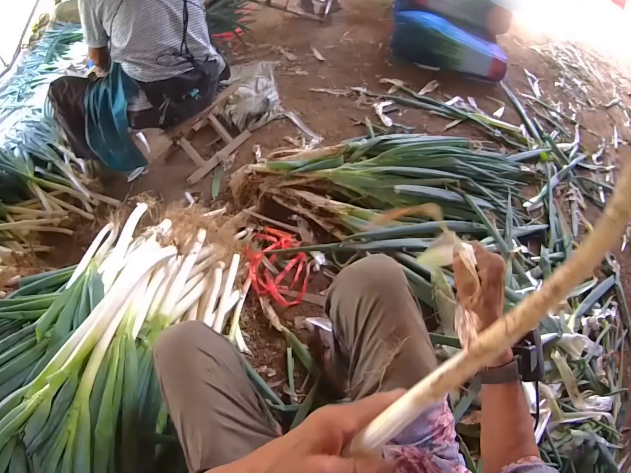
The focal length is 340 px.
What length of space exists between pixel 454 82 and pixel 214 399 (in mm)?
1760

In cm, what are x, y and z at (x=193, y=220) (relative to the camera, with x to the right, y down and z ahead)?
(-32.1, -4.1, 86.1)

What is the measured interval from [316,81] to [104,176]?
1.053 m

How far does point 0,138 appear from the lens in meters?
1.269

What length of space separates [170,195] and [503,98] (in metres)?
1.690

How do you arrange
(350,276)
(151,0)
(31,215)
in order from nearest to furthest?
(350,276) → (151,0) → (31,215)

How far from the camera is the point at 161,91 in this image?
0.823 meters

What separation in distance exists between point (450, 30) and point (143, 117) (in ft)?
4.862

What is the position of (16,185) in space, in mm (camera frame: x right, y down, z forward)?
(-1271, -213, 1027)

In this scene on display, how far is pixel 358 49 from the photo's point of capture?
5.531 ft

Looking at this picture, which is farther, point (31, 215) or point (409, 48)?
point (409, 48)

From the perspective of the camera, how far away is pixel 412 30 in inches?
57.50

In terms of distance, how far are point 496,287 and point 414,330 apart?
13.2 cm

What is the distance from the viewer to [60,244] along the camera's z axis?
96.5cm

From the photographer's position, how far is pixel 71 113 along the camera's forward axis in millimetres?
879

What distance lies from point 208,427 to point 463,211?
3.137ft

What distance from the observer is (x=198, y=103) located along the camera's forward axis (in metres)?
0.896

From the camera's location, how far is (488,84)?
1593mm

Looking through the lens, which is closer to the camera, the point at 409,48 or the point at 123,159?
the point at 123,159

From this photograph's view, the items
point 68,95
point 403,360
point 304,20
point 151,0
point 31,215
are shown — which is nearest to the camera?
point 403,360

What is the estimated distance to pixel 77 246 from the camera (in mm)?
978

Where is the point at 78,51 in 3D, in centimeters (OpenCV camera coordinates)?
(-170.8, -139.7, 178.9)
